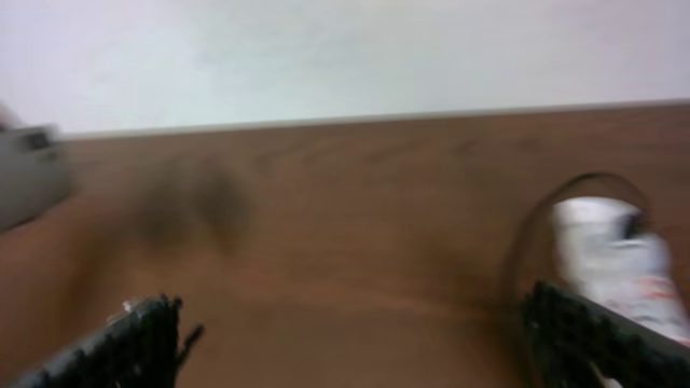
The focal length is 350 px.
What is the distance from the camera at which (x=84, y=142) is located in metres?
0.821

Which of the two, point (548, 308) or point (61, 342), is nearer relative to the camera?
point (548, 308)

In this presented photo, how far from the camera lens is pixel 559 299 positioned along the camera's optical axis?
0.080 m

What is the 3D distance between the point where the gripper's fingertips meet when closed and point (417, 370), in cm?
28.2

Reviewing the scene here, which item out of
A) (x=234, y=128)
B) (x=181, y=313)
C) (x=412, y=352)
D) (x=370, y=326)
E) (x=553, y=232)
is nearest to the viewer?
(x=412, y=352)

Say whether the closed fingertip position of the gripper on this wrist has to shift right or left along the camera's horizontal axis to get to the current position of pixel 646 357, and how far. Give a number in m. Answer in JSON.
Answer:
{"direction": "right", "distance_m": 0.051}

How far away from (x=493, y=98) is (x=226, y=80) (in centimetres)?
45.6

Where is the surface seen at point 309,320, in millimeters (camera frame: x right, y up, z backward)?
(-36, -144, -391)

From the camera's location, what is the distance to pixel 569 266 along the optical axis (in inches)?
13.04

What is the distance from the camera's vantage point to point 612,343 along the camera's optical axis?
0.064 meters

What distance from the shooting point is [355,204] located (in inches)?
19.49

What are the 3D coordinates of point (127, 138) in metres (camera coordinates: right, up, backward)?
(-0.486, 0.122, -0.788)

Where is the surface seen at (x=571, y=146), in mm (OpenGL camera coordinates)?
(319, 64, -480)

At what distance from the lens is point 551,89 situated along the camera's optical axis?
51.9 cm

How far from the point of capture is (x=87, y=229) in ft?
1.945

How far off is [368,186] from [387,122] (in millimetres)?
153

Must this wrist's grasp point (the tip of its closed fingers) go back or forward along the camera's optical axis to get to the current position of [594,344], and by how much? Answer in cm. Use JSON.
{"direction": "back", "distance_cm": 2.7}

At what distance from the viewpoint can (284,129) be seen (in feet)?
2.176

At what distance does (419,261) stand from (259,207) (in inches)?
10.06

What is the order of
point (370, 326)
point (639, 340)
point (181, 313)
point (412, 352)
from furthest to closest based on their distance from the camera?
1. point (181, 313)
2. point (370, 326)
3. point (412, 352)
4. point (639, 340)

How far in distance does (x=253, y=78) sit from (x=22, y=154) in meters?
0.366

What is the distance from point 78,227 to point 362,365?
55.4cm

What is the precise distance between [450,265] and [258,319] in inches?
9.04

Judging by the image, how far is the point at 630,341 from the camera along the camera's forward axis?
6.3 centimetres

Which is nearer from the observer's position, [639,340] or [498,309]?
[639,340]

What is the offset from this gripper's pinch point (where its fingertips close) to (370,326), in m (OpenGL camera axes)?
(0.031, -0.107, -0.276)
